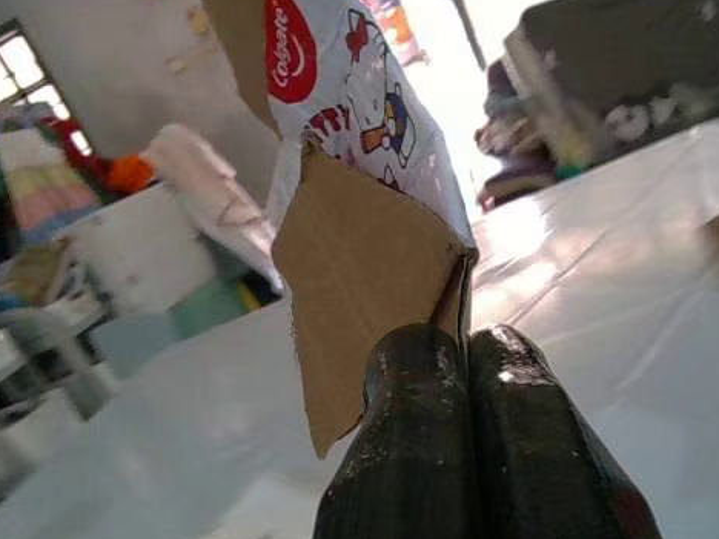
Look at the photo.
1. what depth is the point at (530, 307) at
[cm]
Close to 45.0 centimetres.
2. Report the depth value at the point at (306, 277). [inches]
I'd estimate 7.1 inches.
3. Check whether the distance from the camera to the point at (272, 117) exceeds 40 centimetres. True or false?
False
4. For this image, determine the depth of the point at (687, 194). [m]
That's 0.521 metres.
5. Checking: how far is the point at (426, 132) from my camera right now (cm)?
Maybe 12.3 centimetres.
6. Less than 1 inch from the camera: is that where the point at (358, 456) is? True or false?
False
